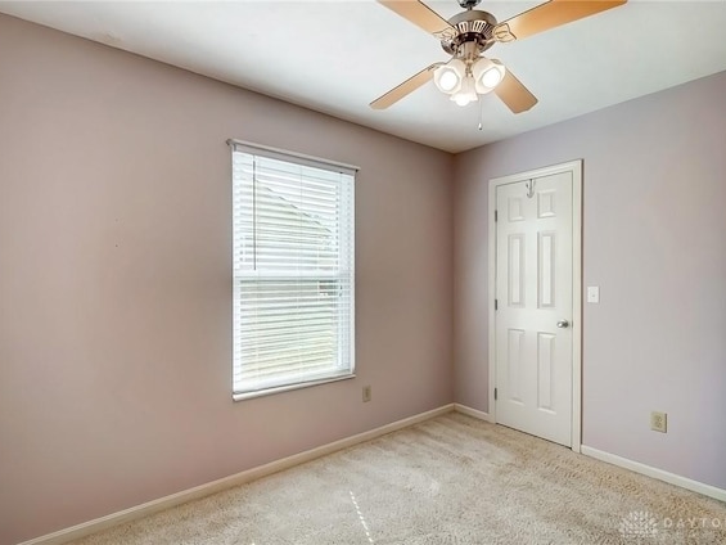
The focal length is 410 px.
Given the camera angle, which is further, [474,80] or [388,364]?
[388,364]

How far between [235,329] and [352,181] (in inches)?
54.7

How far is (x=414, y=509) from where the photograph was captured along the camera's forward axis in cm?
225

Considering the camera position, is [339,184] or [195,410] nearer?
[195,410]

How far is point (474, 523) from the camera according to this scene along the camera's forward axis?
2136mm

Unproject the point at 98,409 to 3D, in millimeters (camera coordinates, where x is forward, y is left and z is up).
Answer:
(2011, 1325, -684)

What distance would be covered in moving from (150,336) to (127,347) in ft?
0.40

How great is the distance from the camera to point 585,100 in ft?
9.08

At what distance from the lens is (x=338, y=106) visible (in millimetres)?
2820

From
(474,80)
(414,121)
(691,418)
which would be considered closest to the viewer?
(474,80)

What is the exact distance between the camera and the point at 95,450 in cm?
200

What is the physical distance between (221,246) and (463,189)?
2360 millimetres

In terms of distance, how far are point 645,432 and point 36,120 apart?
385cm

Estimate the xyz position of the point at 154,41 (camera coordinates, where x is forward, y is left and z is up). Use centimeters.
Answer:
(203, 105, 116)

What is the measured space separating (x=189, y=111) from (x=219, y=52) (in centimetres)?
39

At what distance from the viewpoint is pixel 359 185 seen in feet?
10.4

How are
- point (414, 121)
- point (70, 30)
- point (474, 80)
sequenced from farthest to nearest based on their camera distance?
point (414, 121)
point (70, 30)
point (474, 80)

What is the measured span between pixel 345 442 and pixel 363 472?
40 cm

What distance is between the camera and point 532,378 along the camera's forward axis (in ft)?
10.9

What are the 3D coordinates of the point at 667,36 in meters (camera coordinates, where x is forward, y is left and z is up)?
(2.04, -1.48, 1.14)

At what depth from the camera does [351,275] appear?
3108 millimetres

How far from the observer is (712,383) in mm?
2438

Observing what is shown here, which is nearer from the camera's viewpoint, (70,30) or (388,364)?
(70,30)
